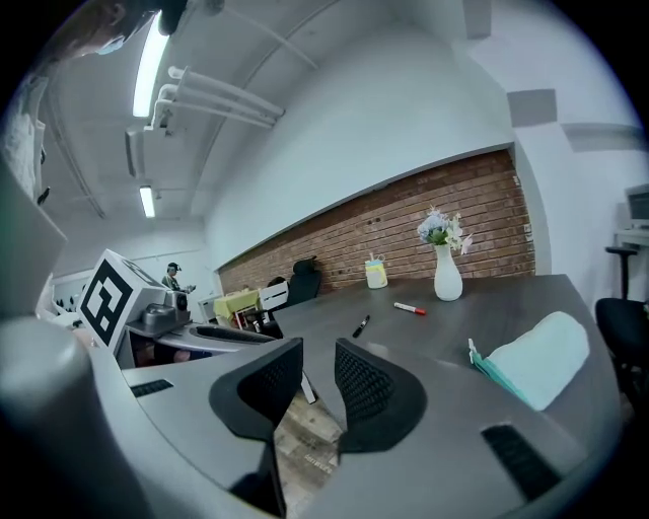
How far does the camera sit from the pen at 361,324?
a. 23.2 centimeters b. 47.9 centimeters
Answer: b. 47.9 centimeters
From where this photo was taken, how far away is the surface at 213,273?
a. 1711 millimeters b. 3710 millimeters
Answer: b. 3710 millimeters
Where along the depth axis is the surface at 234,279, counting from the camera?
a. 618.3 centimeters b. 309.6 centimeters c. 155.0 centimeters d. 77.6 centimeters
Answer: b. 309.6 centimeters
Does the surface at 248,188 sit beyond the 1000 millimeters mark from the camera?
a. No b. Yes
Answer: b. Yes
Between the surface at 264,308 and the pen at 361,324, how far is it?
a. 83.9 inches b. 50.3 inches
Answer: b. 50.3 inches
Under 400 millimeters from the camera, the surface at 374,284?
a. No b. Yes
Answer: a. No
